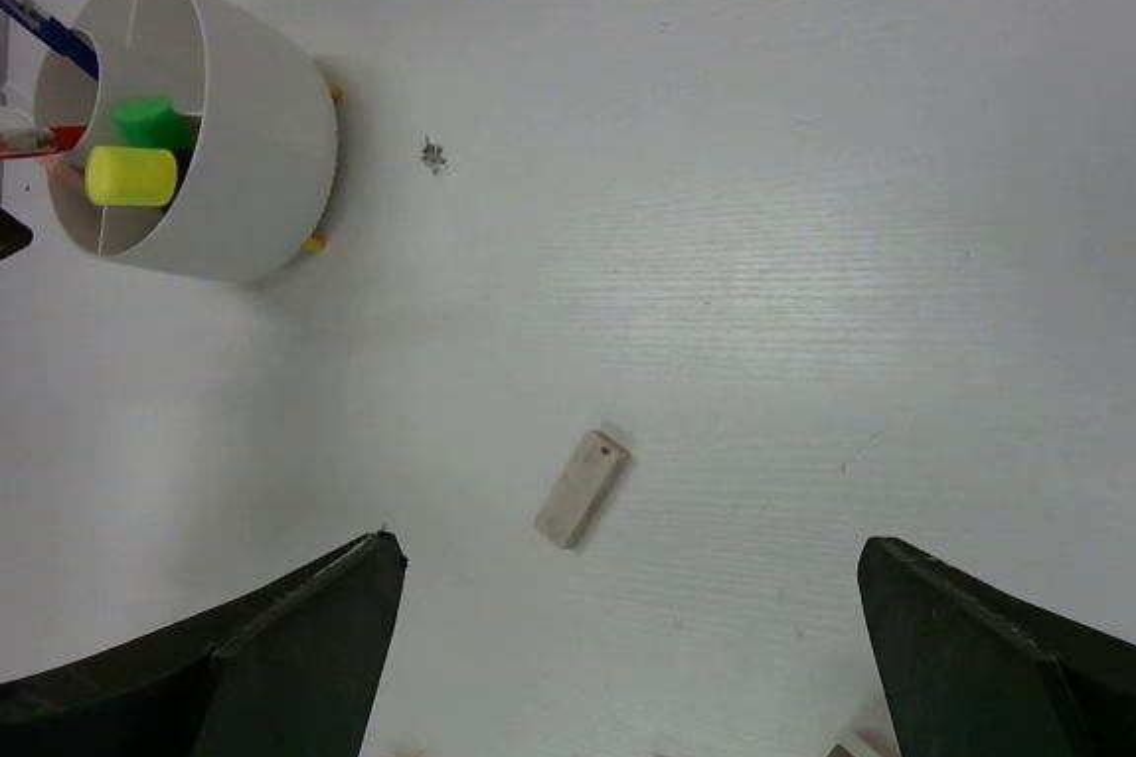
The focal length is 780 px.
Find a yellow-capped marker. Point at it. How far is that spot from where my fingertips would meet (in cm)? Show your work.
Where the fingertips would meet: pixel (625, 552), depth ≈ 14.9 cm
Yellow-capped marker: pixel (121, 174), depth ≈ 33.4 cm
Ahead = object depth − fingertip depth = 33.4 − 14.9 = 18.5 cm
Right of the fingertips ≈ -21.9 cm
Down from the fingertips ≈ -13.7 cm
Straight-line distance = √(ahead² + right² + down²) = √(18.5² + (-21.9)² + (-13.7)²) = 31.8 cm
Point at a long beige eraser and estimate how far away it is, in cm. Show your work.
Pixel: (599, 461)
Opposite edges: (551, 540), (612, 439)
Size in pixels = √((612 − 551)² + (540 − 439)²) = 118 px
Real size ≈ 5.6 cm
Distance from the camera = focal length × real size ÷ size in pixels = 780 × 5.6 ÷ 118 = 37.0 cm
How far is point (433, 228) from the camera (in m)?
0.410
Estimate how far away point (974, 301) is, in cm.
28.1
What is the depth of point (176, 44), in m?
0.394
